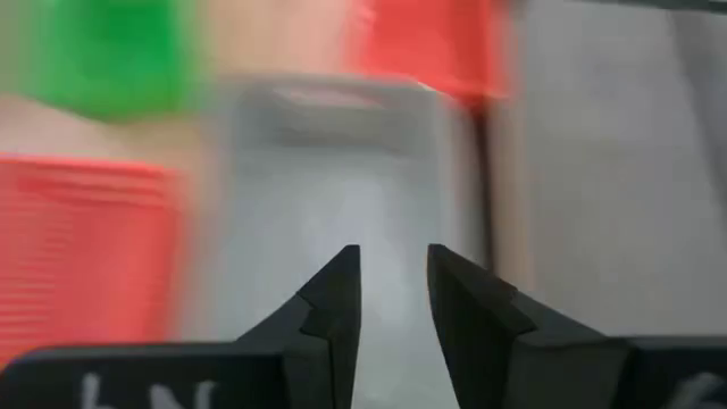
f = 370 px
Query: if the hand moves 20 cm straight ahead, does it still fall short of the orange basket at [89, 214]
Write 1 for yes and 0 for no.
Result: 0
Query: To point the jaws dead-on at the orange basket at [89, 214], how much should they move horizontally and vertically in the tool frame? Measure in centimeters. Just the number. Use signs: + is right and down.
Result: [-22.1, 4.8]
